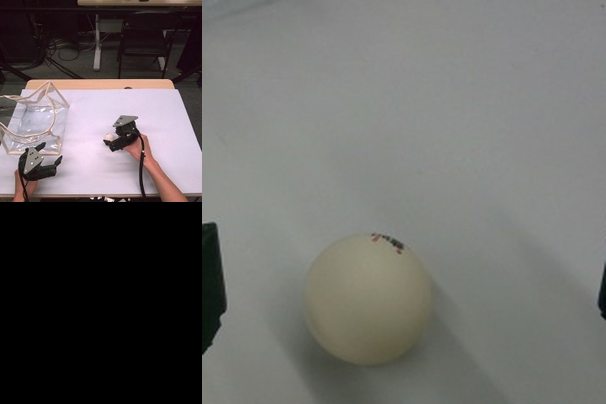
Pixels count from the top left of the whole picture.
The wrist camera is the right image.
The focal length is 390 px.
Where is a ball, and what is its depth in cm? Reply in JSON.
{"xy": [371, 297], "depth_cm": 10.5}
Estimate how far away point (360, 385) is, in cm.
12.5
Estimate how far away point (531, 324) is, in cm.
13.8
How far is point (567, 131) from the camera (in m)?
0.188
